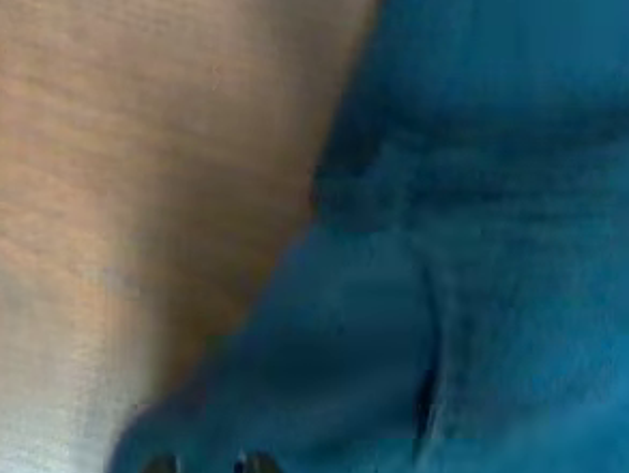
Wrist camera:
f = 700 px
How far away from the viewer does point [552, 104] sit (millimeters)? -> Approx. 260 mm.
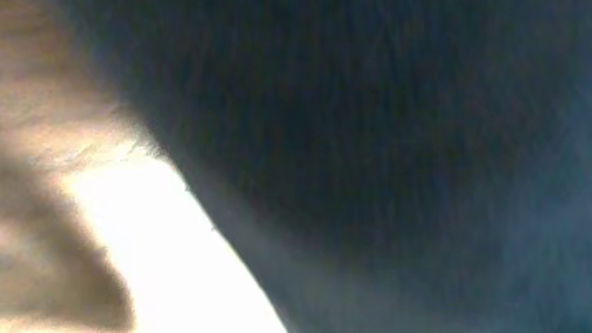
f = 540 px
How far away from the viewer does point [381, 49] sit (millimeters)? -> Approx. 85 mm.
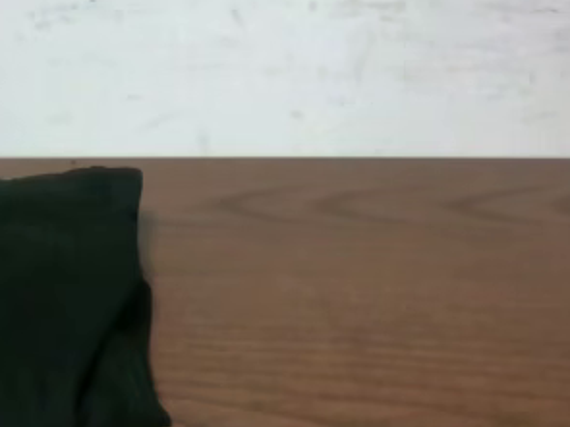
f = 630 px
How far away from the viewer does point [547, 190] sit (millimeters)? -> Approx. 565 mm.
